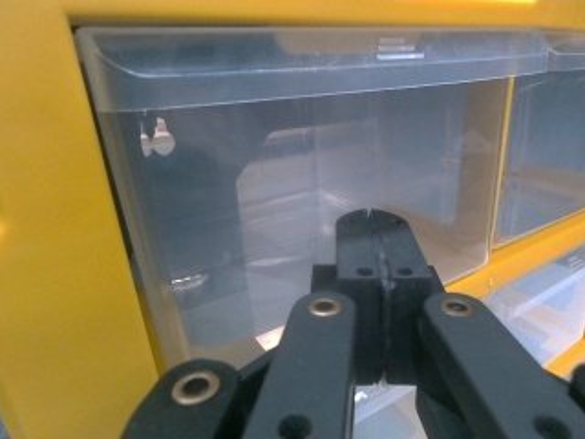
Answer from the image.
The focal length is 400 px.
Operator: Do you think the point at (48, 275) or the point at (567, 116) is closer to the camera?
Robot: the point at (48, 275)
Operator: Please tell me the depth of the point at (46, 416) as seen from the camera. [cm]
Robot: 7.3 cm
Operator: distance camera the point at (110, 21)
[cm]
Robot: 6.3 cm
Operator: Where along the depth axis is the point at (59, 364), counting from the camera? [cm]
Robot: 7.2 cm
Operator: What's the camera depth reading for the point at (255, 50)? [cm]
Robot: 6.2 cm
